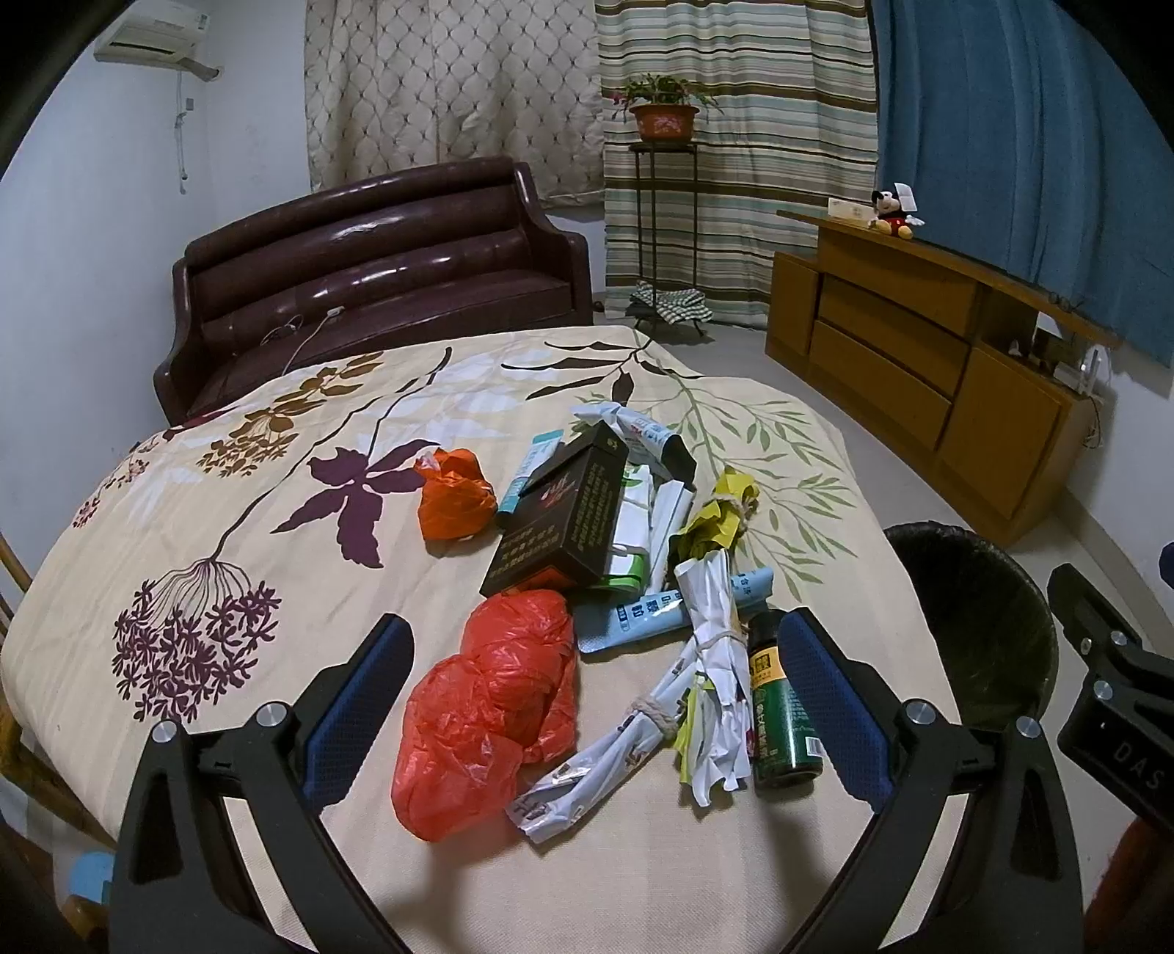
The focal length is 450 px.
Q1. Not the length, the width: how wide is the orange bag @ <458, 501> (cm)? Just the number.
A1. 3.6

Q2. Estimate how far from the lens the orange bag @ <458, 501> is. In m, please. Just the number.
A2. 0.216

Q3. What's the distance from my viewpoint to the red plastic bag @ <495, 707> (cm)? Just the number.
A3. 12.4

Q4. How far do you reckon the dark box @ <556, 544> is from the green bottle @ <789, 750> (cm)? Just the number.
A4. 11.1

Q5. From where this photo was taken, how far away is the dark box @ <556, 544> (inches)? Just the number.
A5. 6.5

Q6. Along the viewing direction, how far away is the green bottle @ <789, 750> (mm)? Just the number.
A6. 120

